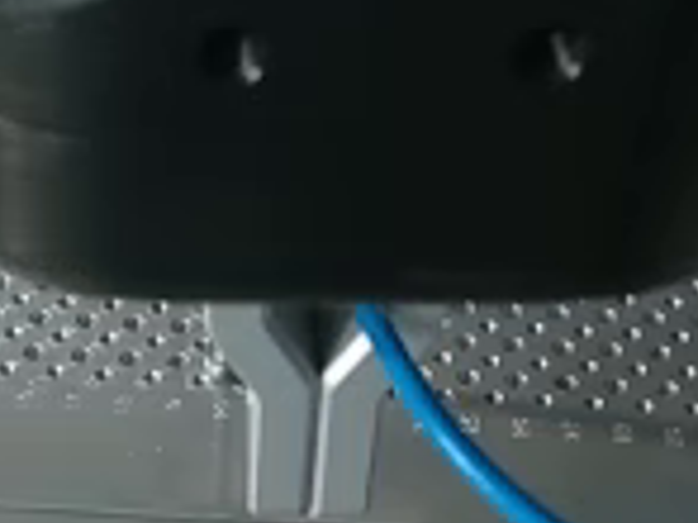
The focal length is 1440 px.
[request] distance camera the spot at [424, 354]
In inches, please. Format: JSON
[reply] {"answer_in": 23.9}
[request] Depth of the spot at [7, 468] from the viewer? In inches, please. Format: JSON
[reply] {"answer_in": 21.3}
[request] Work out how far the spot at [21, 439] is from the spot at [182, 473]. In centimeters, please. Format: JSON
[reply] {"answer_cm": 6.5}
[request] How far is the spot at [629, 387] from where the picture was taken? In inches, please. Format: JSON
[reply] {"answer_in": 23.7}
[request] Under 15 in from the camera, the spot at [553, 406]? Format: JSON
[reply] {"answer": false}
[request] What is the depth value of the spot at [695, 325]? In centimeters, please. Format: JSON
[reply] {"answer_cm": 63.1}
